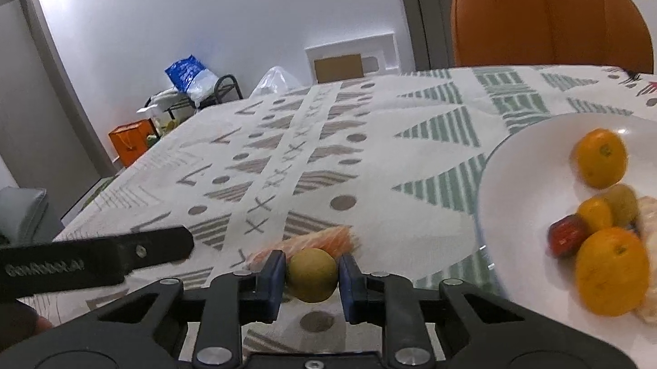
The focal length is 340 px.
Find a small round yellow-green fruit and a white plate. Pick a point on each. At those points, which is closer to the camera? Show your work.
Small round yellow-green fruit: pixel (312, 274), depth ~ 11.9 cm
White plate: pixel (518, 196), depth ~ 16.6 cm
Comparison: 11.9 < 16.6
Closer: small round yellow-green fruit
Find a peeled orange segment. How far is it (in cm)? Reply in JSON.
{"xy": [318, 238], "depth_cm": 19.6}
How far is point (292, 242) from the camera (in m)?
0.200
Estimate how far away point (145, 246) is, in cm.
13.9
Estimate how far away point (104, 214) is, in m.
0.330
